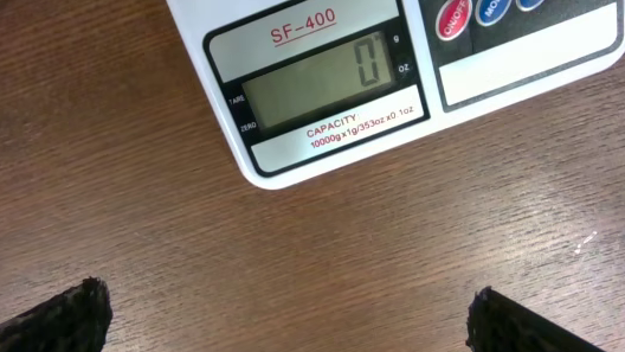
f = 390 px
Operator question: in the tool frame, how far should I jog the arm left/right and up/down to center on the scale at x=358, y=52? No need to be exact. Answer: Right 2 cm / up 5 cm.
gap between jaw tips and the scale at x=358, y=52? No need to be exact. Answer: Around 9 cm.
